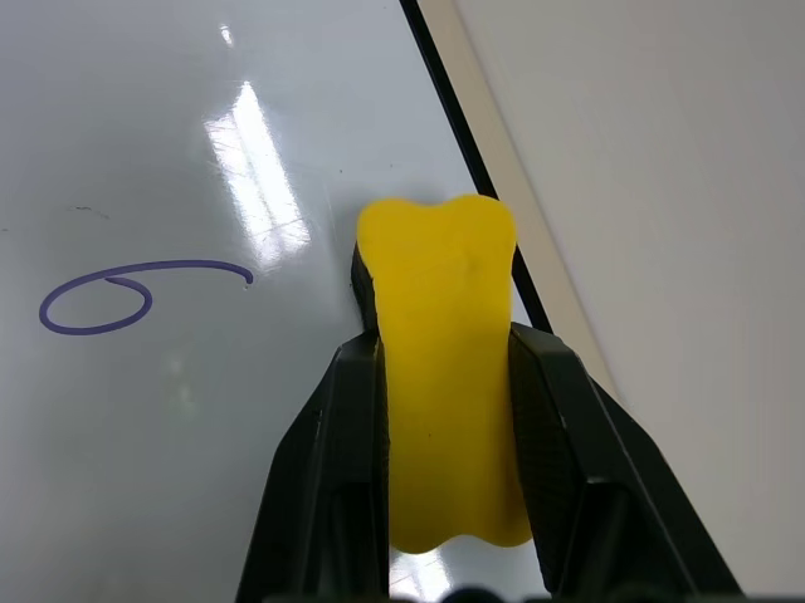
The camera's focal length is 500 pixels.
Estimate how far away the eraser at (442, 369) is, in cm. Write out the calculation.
Real size ~ 6.2 cm
Endpoints: (434, 205), (452, 538)
Apparent size = sqrt((452 - 434)**2 + (538 - 205)**2) = 333 px
Distance from the camera = focal length * real size / apparent size = 500 * 6.2 / 333 = 9.3 cm
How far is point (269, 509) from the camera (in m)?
0.06
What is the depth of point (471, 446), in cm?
8.8
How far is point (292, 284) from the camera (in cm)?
11.3
